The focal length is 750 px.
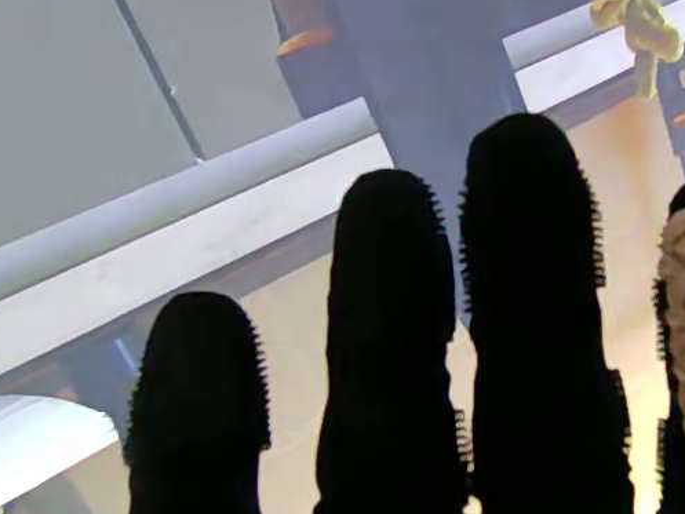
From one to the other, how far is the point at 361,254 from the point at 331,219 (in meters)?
0.274

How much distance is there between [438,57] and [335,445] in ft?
1.054

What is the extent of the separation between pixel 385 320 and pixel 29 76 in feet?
0.895

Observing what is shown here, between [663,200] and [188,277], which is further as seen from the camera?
[663,200]

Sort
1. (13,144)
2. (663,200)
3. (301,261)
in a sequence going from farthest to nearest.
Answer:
(663,200)
(301,261)
(13,144)

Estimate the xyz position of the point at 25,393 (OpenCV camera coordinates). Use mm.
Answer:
(-123, 55, 341)

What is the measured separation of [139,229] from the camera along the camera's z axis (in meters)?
0.350

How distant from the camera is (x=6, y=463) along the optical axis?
341 mm

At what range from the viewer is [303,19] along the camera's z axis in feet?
1.200

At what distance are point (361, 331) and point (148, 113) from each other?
10.54 inches

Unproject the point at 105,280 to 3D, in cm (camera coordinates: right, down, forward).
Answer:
(-9.5, 1.0, 34.8)

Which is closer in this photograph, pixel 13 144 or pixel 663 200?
pixel 13 144

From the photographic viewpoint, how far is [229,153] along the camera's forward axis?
36.0cm

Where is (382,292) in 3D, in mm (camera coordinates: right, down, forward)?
(6, 5, 102)

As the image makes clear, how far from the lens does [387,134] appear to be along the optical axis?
15.12 inches

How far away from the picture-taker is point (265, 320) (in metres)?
0.373

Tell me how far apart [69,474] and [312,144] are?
176 millimetres

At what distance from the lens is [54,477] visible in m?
0.347

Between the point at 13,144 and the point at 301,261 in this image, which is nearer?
the point at 13,144

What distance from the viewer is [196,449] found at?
110 millimetres

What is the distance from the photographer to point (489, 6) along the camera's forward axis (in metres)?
0.398

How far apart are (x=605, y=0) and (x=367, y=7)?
0.153 m

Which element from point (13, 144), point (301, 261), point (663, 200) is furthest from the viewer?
point (663, 200)
